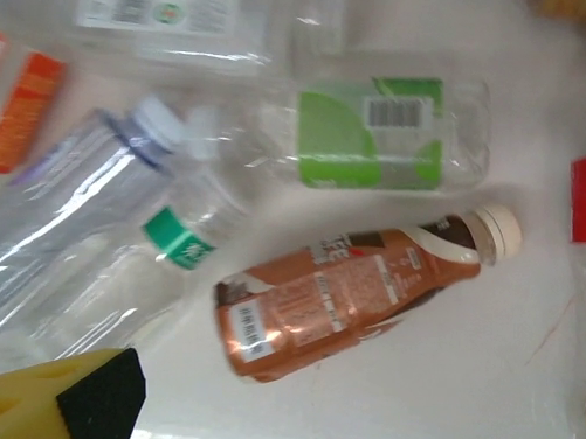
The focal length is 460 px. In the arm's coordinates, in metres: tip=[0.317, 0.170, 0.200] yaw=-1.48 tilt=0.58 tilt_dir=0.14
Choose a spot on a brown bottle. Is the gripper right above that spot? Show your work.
Brown bottle: at (339, 304)
Where the gripper would land: (375, 311)
Error right in the image ≈ -0.017 m
Error up in the image ≈ 0.004 m
Image right, in the arm's axes = (cos(yaw), sin(yaw)) = (cos(-1.48), sin(-1.48)) = (0.091, -0.996)
Image up, in the arm's axes = (-sin(yaw), cos(yaw)) = (0.996, 0.091)
Move = error right × image right + error up × image up = -0.017 × (0.091, -0.996) + 0.004 × (0.996, 0.091) = (0.002, 0.017) m
Goal = tip + move = (0.317, 0.170) + (0.002, 0.017) = (0.319, 0.187) m
Distance to move = √(0.002² + 0.017²) = 0.017 m
Lined up (within 0.02 m)? 0.017 < 0.02, so yes
